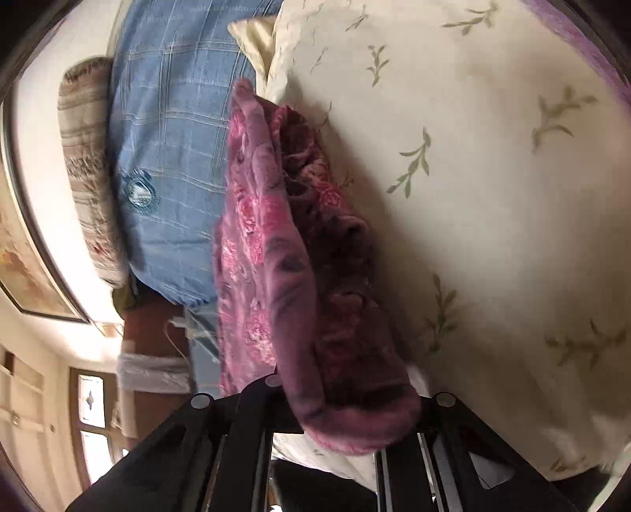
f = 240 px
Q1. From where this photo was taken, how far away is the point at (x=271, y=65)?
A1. The depth of the point at (x=271, y=65) is 250 mm.

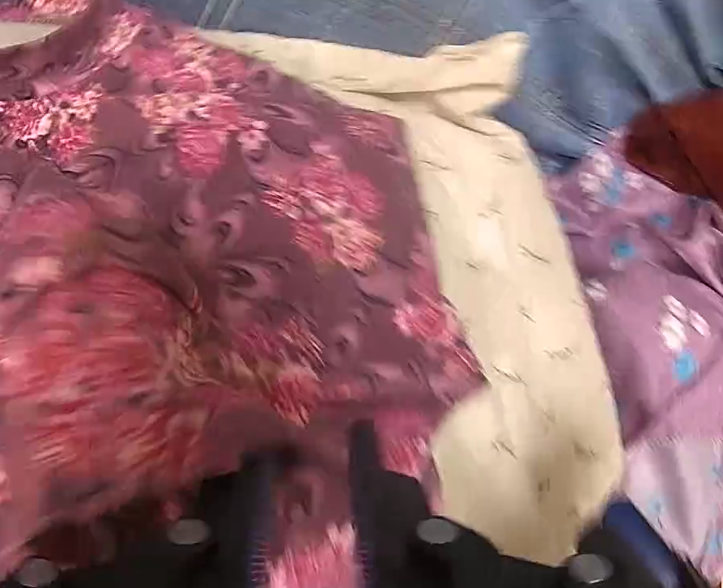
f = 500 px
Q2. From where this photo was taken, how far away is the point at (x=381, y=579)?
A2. The depth of the point at (x=381, y=579) is 72 mm.

